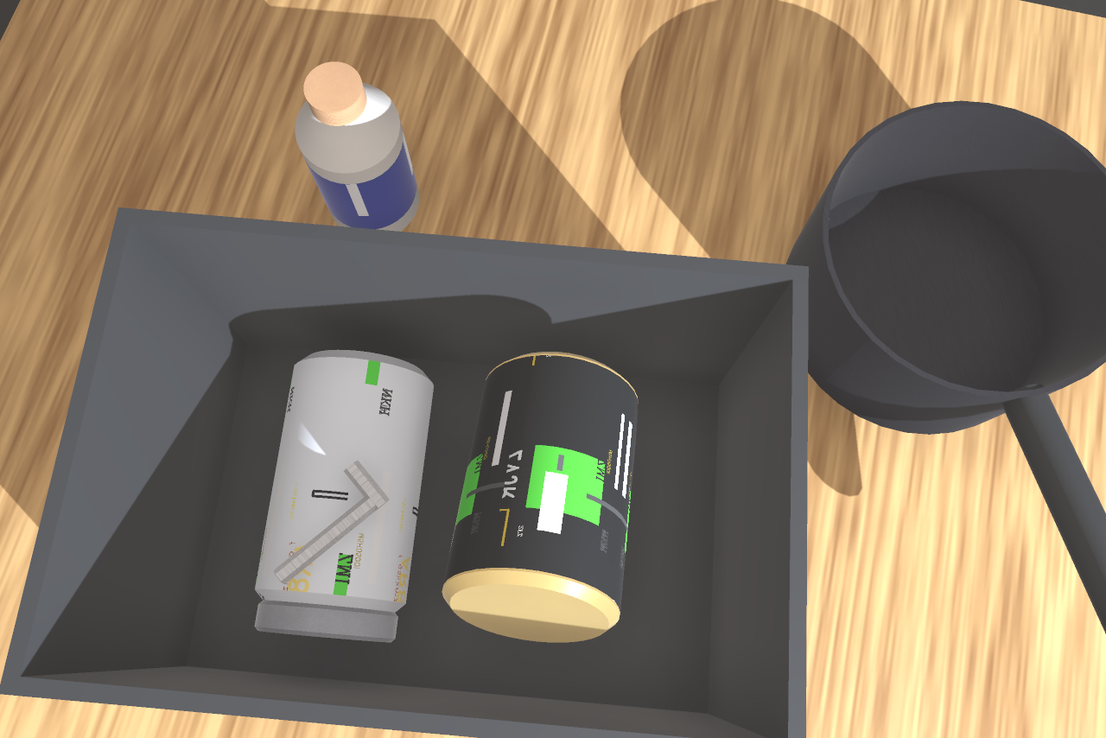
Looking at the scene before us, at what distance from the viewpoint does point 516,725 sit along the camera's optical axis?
33.8 cm

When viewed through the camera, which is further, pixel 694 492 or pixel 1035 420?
pixel 694 492

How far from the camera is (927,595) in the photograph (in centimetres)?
52.0

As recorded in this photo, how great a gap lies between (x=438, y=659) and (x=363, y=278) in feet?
0.710

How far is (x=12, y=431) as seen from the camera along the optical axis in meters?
0.539

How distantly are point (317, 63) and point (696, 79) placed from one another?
0.256m

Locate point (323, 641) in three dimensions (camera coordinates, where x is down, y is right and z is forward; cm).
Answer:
(15.1, -12.7, 50.4)

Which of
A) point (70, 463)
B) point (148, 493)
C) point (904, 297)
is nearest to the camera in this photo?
point (70, 463)

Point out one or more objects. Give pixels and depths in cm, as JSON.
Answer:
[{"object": "pot", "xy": [967, 290], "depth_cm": 57.0}, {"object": "can", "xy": [545, 501], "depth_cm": 36.3}]

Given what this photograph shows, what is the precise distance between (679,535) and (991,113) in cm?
29.3

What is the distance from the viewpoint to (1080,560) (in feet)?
1.398

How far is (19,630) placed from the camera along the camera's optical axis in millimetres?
345

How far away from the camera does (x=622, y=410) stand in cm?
40.4

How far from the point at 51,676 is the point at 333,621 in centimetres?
12.3

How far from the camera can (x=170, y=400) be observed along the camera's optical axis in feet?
1.477

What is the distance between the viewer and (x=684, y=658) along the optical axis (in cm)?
50.5

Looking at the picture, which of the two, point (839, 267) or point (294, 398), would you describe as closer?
point (294, 398)

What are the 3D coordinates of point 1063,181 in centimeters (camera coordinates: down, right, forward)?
(-10.7, 29.0, 51.9)
